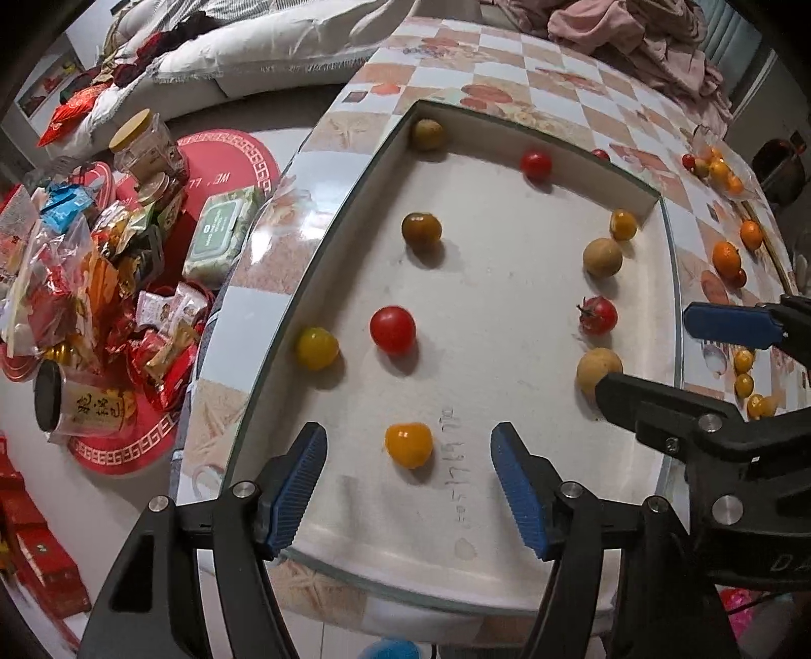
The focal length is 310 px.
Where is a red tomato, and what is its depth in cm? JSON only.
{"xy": [393, 328], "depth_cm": 14.4}
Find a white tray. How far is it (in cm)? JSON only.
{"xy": [432, 536], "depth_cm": 13.5}
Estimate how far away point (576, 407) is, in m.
0.153
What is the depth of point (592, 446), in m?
0.147
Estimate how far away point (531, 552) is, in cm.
13.1
